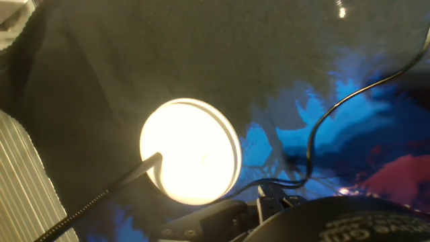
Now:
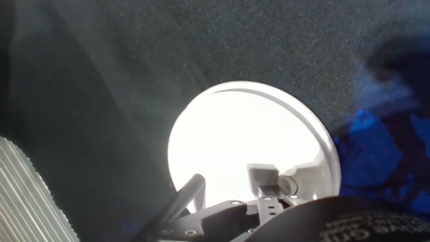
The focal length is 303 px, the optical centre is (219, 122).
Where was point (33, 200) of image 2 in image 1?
[25, 170]
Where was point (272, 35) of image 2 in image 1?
[210, 74]
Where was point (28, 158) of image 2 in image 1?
[28, 136]
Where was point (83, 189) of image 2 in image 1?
[72, 162]
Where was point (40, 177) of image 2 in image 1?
[36, 151]
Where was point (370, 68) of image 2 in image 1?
[258, 100]
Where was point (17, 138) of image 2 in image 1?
[23, 120]
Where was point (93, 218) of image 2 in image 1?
[76, 185]
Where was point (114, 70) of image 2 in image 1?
[110, 80]
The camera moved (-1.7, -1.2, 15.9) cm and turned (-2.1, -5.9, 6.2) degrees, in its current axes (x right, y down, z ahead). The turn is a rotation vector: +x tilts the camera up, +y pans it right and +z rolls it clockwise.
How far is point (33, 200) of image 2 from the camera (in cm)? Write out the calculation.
Same point in image 1: (25, 170)
Lens distortion: small
Corrected for the turn = (25, 170) rotated by (2.1, 5.9, -6.2) degrees = (73, 174)
Shift in x = 73 - 33 = 40 px
Pixels from centre = 73 - 219 = -146 px
Depth = (focal length * move right - pixels from centre * move ahead) / shift = (303 * (-1.7) - (-146) * 15.9) / 40 = (-515.1 - (-2321.4)) / 40 = 1806.3 / 40 = 45.2 cm
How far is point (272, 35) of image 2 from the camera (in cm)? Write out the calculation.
Same point in image 1: (210, 74)
Lens distortion: small
Corrected for the turn = (210, 74) rotated by (2.1, 5.9, -6.2) degrees = (235, 62)
Shift in x = 235 - 272 = -37 px
Pixels from centre = 235 - 219 = 16 px
Depth = (focal length * move right - pixels from centre * move ahead) / shift = (303 * (-1.7) - 16 * 15.9) / (-37) = (-515.1 - 254.4) / (-37) = -769.5 / (-37) = 20.8 cm
